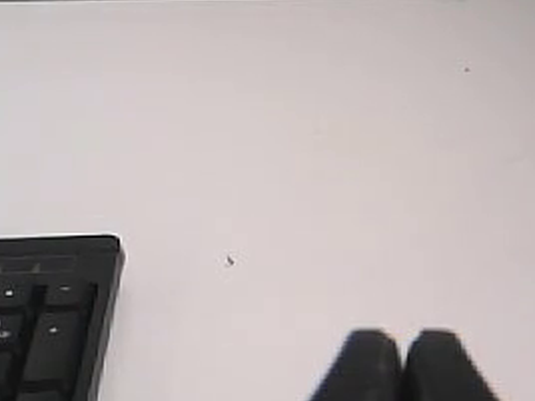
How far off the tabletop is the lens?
around 264 mm
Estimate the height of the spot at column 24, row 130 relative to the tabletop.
around 0 mm
